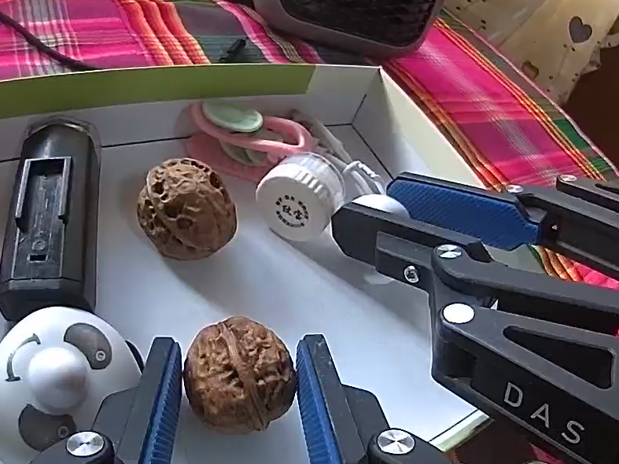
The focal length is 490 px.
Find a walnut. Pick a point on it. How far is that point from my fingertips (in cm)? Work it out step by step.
Where the fingertips would meet: pixel (236, 354), depth ≈ 13.1 cm
Walnut: pixel (239, 372), depth ≈ 10.8 cm
Forward = object depth - fingertip depth = 10.8 - 13.1 = -2.3 cm
Right of the fingertips ≈ 0.1 cm
Down from the fingertips ≈ -0.2 cm
Straight-line distance = √(forward² + right² + down²) = √((-2.3)² + 0.1² + (-0.2)²) = 2.3 cm
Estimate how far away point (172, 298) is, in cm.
14.6
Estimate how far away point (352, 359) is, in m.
0.148
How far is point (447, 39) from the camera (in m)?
0.375
